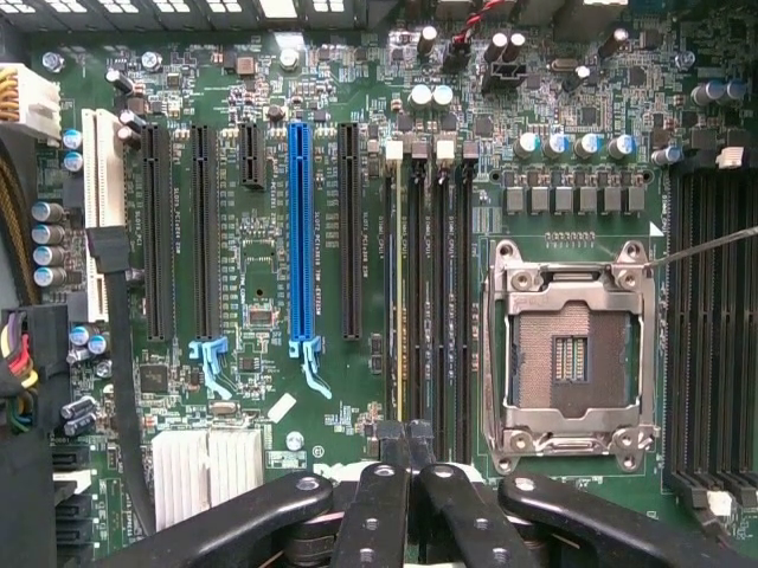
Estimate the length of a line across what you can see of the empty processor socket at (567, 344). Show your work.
Actual size: about 8.3 cm
Edges: (566, 263), (570, 455)
Apparent size = sqrt((570 - 566)^2 + (455 - 263)^2) = 192 px
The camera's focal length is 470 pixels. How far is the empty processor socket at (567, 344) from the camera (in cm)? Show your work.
Distance = focal length * actual size / apparent size = 470 * 8.3 / 192 = 20.3 cm
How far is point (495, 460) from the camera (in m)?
0.205
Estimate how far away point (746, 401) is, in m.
0.206
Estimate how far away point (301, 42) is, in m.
0.198
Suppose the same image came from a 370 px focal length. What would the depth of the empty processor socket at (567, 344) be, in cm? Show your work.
Distance = focal length * actual size / apparent size = 370 * 8.3 / 192 = 16.0 cm
